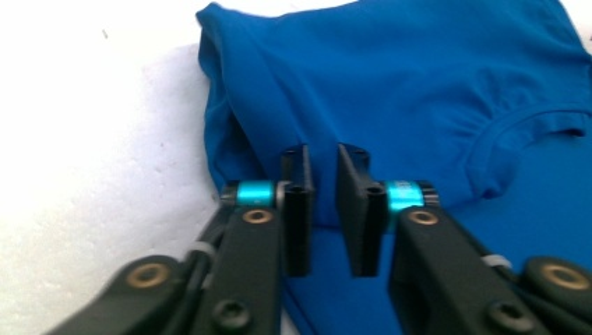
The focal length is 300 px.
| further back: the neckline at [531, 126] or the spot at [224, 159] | neckline at [531, 126] |
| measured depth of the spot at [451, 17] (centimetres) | 20 |
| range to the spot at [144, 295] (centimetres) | 5 |
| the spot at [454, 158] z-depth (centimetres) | 15 |
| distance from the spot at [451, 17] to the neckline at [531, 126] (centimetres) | 9 |
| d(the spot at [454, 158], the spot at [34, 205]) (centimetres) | 17 |
